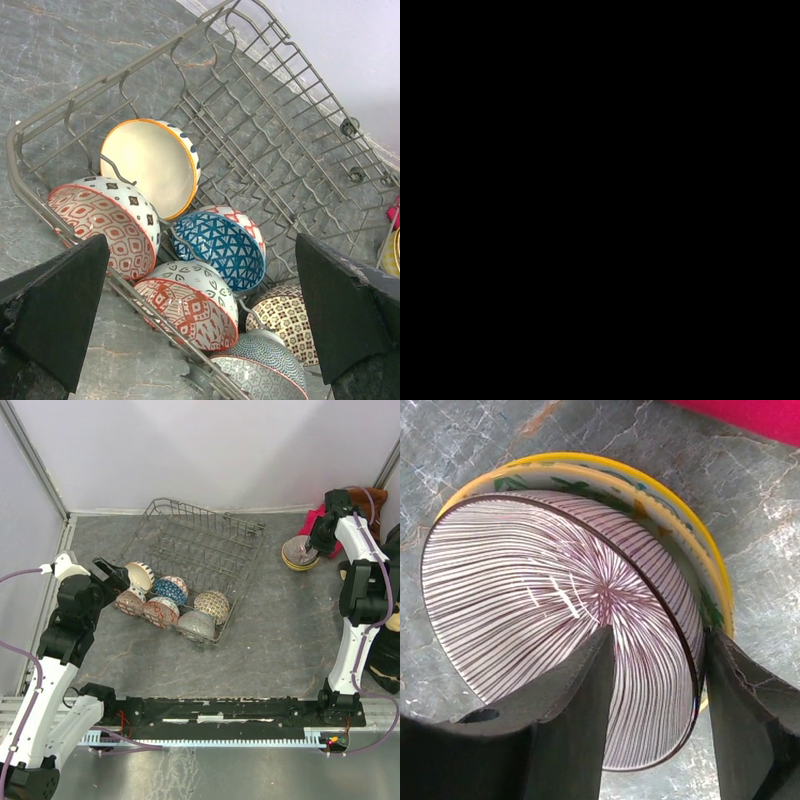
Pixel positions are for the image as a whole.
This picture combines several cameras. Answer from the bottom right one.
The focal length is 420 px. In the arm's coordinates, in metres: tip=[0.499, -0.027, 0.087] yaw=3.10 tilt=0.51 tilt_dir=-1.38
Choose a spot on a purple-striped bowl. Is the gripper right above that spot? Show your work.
Purple-striped bowl: pixel (557, 626)
Spot straight below the gripper: (660, 635)
Error right in the image ≈ -0.045 m
Error up in the image ≈ -0.006 m (measured parallel to the ground, though from here the point appears above the landing spot)
Image right, in the arm's axes = (cos(yaw), sin(yaw)) = (cos(3.10), sin(3.10)) = (-0.999, 0.042)
Image up, in the arm's axes = (-sin(yaw), cos(yaw)) = (-0.042, -0.999)
Move = error right × image right + error up × image up = -0.045 × (-0.999, 0.042) + (-0.006) × (-0.042, -0.999) = (0.045, 0.004) m
New position = tip + move = (0.499, -0.027) + (0.045, 0.004) = (0.544, -0.023) m
Distance to move = √(0.045² + 0.004²) = 0.045 m
Lined up (within 0.02 m)? 0.045 ≥ 0.02, so no
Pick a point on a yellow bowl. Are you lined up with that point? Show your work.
Yellow bowl: pixel (643, 476)
Spot straight below the gripper: (660, 635)
Error right in the image ≈ -0.006 m
Error up in the image ≈ 0.056 m
Image right, in the arm's axes = (cos(yaw), sin(yaw)) = (cos(3.10), sin(3.10)) = (-0.999, 0.042)
Image up, in the arm's axes = (-sin(yaw), cos(yaw)) = (-0.042, -0.999)
Move = error right × image right + error up × image up = -0.006 × (-0.999, 0.042) + 0.056 × (-0.042, -0.999) = (0.004, -0.056) m
New position = tip + move = (0.499, -0.027) + (0.004, -0.056) = (0.503, -0.083) m
Distance to move = √(0.004² + (-0.056)²) = 0.056 m
Lined up (within 0.02 m)? 0.056 ≥ 0.02, so no
